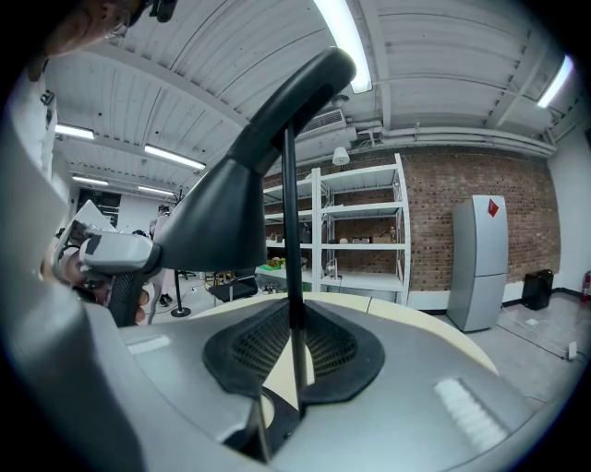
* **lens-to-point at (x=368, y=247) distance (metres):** 1.31
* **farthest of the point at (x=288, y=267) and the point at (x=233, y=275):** point at (x=233, y=275)
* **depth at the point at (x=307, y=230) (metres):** 1.75
